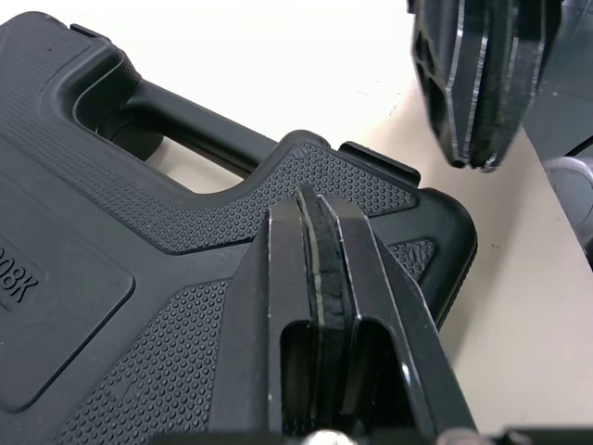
1. Between pixel 514,333 and pixel 459,276, which is nearer the lens?
Pixel 459,276
2. Pick the farther one: pixel 94,94 or pixel 221,198.
Pixel 94,94
3. Tell me if pixel 479,97 is beyond 0.048 metres from the camera.
Yes
